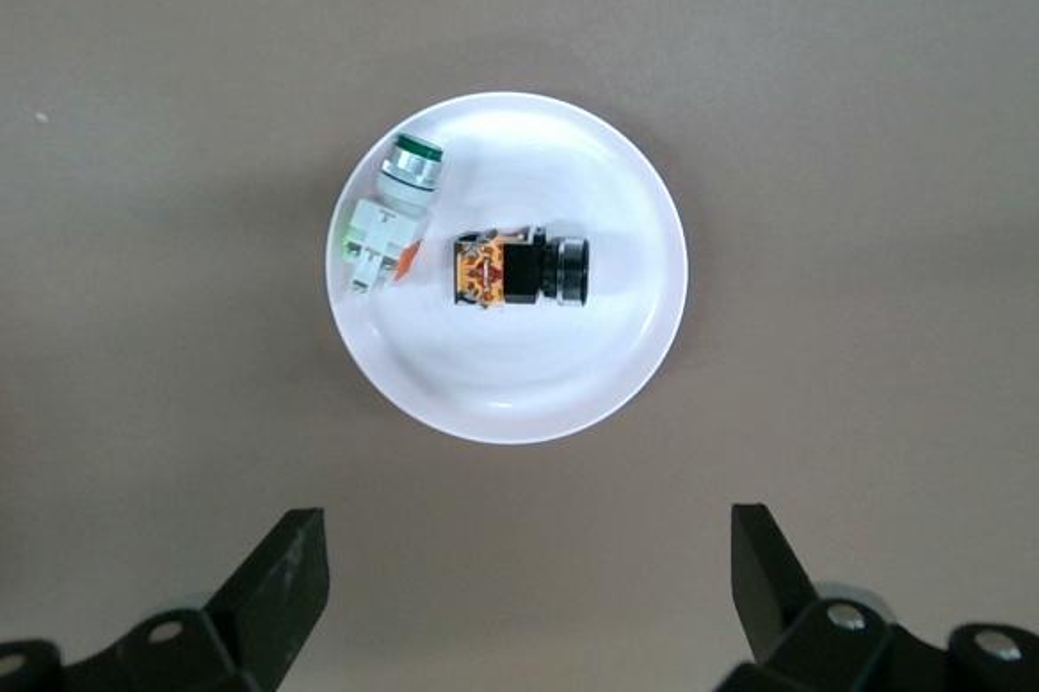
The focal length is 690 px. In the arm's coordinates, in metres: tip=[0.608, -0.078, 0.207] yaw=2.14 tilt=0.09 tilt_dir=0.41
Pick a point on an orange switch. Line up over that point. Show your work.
Orange switch: pixel (522, 271)
Where the gripper would land: (554, 297)
Gap right in the picture ≈ -0.015 m
Gap up in the picture ≈ 0.021 m
Picture right, in the arm's axes = (cos(yaw), sin(yaw)) = (cos(2.14), sin(2.14)) = (-0.539, 0.842)
Picture up, in the arm's axes = (-sin(yaw), cos(yaw)) = (-0.842, -0.539)
Move = gap right × picture right + gap up × picture up = -0.015 × (-0.539, 0.842) + 0.021 × (-0.842, -0.539) = (-0.010, -0.024) m
New position = tip + move = (0.608, -0.078) + (-0.010, -0.024) = (0.598, -0.102) m
Distance to move = √((-0.010)² + (-0.024)²) = 0.026 m
Lined up already (within 0.02 m)? 0.026 ≥ 0.02, so no
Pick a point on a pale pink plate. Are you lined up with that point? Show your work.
Pale pink plate: pixel (587, 372)
Where the gripper would land: (554, 297)
Gap right in the picture ≈ 0.018 m
Gap up in the picture ≈ -0.042 m
Picture right, in the arm's axes = (cos(yaw), sin(yaw)) = (cos(2.14), sin(2.14)) = (-0.539, 0.842)
Picture up, in the arm's axes = (-sin(yaw), cos(yaw)) = (-0.842, -0.539)
Move = gap right × picture right + gap up × picture up = 0.018 × (-0.539, 0.842) + (-0.042) × (-0.842, -0.539) = (0.026, 0.038) m
New position = tip + move = (0.608, -0.078) + (0.026, 0.038) = (0.634, -0.040) m
Distance to move = √(0.026² + 0.038²) = 0.046 m
Lined up (within 0.02 m)? 0.046 ≥ 0.02, so no
